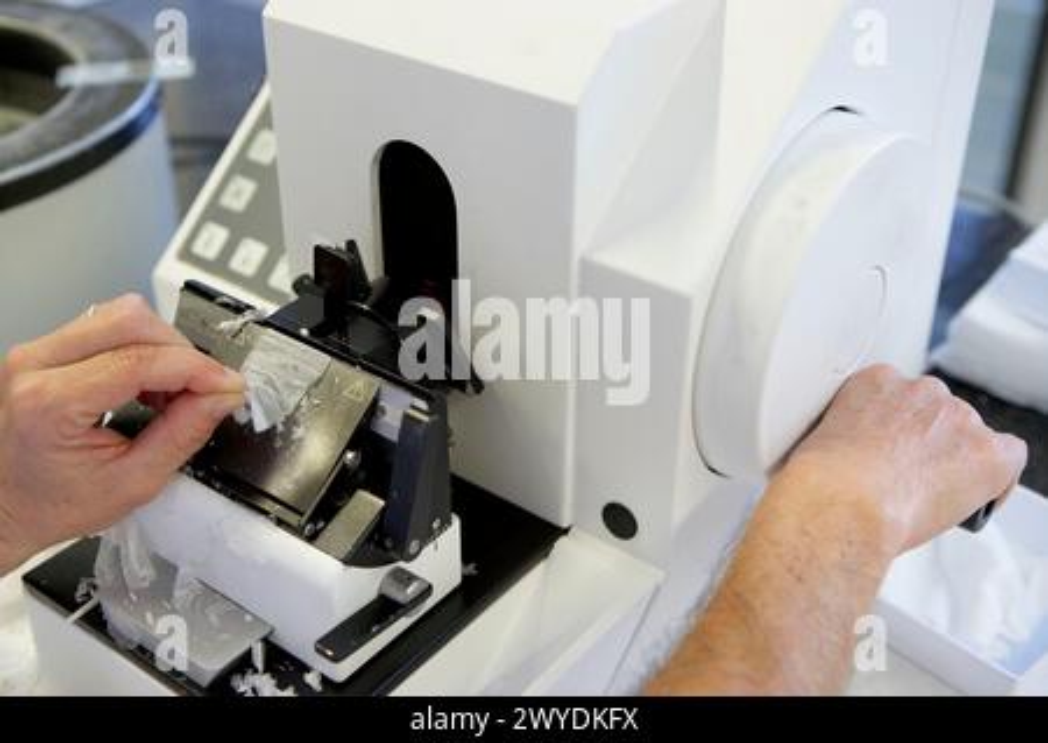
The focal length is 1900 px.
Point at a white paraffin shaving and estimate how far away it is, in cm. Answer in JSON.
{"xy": [278, 380], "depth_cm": 88.0}
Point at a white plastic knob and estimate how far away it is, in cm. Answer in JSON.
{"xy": [806, 289], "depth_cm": 90.3}
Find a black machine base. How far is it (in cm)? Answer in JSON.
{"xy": [401, 657], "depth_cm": 88.4}
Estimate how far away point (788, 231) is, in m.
0.887
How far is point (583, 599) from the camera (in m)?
0.940
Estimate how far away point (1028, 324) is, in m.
1.236
